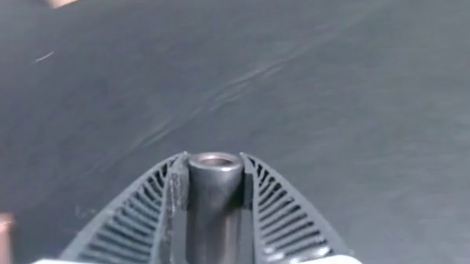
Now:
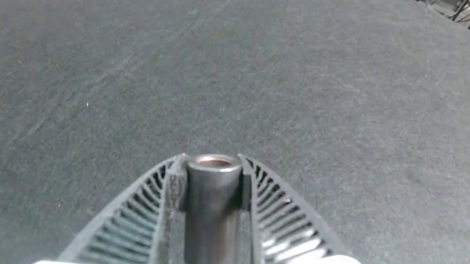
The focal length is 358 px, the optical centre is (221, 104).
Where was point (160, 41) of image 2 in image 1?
[293, 51]
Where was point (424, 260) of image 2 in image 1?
out of view
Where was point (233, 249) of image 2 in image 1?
moved
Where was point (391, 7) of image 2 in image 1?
out of view
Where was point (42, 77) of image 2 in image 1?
[198, 73]
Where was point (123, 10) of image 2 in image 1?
[264, 19]
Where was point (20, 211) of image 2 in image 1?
hidden
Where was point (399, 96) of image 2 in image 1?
out of view
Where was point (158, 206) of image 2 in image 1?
on the gripper
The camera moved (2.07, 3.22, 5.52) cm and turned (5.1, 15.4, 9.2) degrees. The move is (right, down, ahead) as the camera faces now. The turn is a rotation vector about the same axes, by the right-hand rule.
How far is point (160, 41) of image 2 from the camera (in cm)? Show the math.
Match in image 1: (293, 51)
Lens distortion: small
Without the rotation = (293, 51) rotated by (-5.1, -15.4, -9.2) degrees = (189, 81)
Parallax in y = 81 - 41 = 40 px
Pixels from centre = 81 - 104 = -23 px
Depth = (focal length * move down - pixels from centre * move ahead) / parallax = (358 * 3.22 - (-23) * 5.52) / 40 = (1152.76 - (-126.96)) / 40 = 1279.72 / 40 = 32.0 cm
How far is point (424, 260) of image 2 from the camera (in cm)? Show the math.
Match in image 1: out of view, so can't triangulate
Estimated depth: about 22.9 cm
